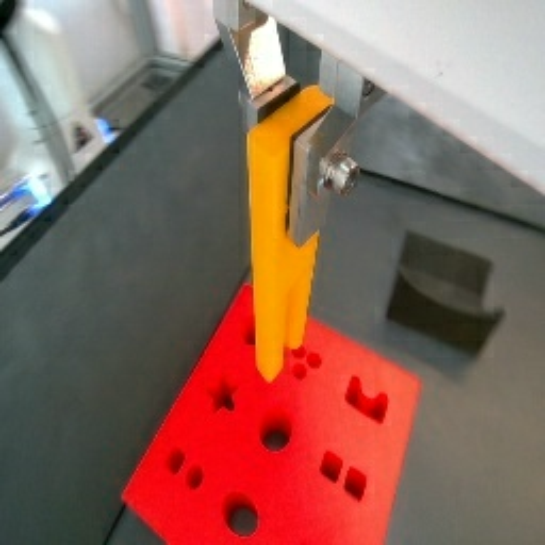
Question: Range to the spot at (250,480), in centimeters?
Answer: Approximately 32.7cm

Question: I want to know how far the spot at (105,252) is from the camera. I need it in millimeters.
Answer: Approximately 386mm

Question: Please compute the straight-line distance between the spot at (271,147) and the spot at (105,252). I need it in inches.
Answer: Approximately 13.1in

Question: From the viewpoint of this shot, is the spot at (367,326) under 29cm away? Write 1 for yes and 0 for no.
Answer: 0

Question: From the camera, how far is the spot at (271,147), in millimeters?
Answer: Approximately 111mm

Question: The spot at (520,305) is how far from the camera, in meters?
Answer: Approximately 0.465m

